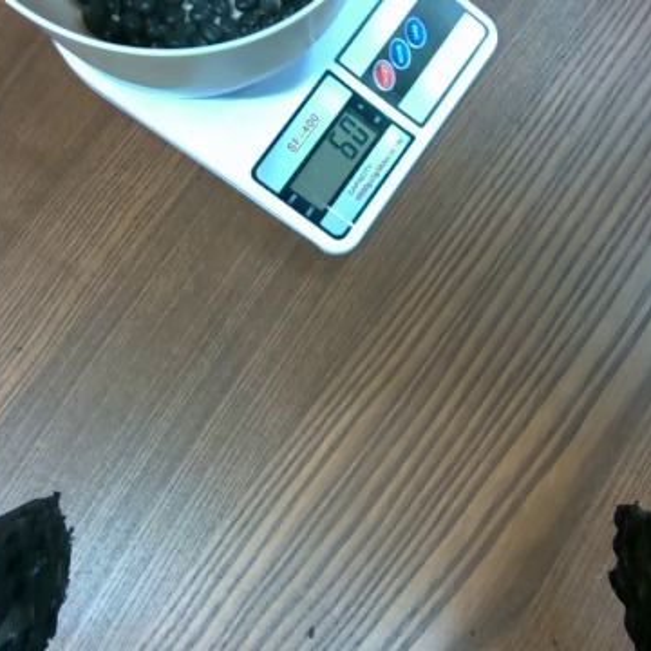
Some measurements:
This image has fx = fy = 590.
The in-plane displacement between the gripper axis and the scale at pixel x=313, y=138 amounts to 2.0 cm left and 2.9 cm up.
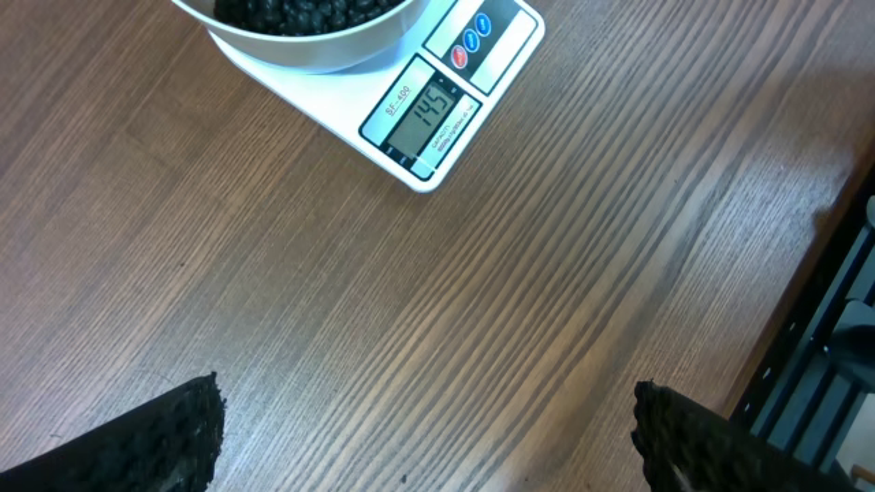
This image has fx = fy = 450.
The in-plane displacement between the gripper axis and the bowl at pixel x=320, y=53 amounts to 5.8 cm left and 6.2 cm up.
